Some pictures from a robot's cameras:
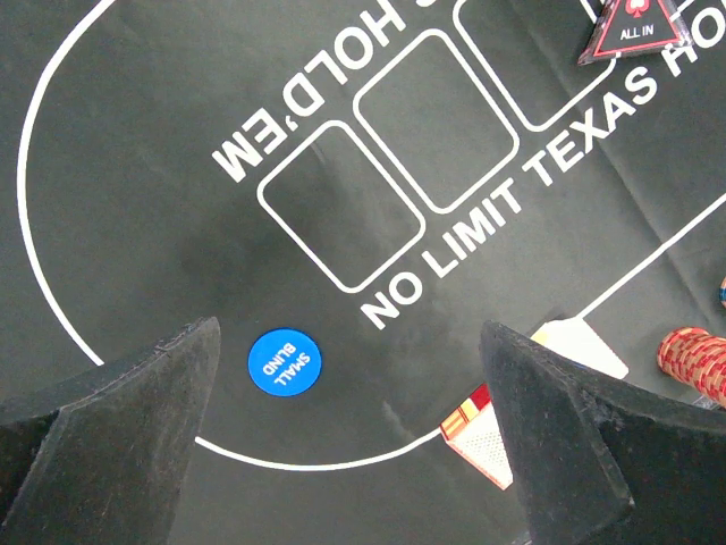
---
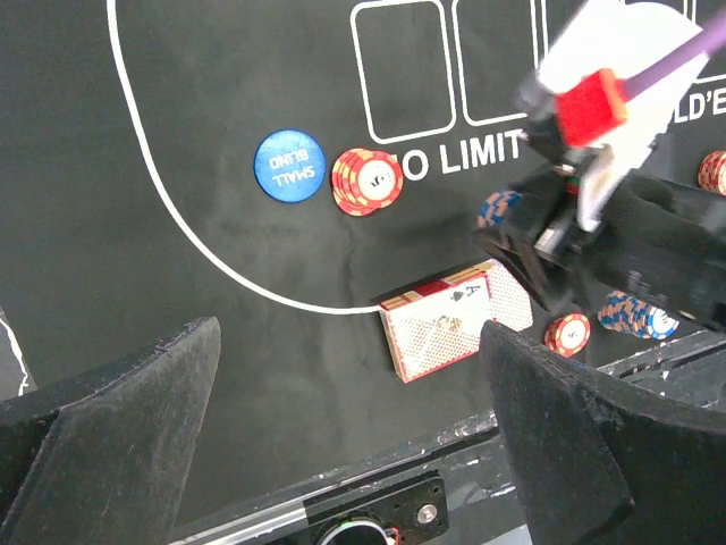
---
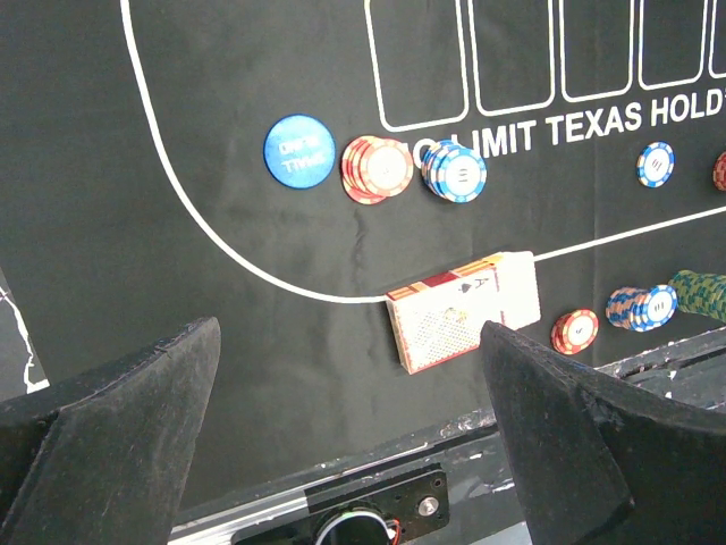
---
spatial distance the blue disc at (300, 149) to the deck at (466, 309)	7.0 inches
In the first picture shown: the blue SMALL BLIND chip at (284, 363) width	2.0 inches
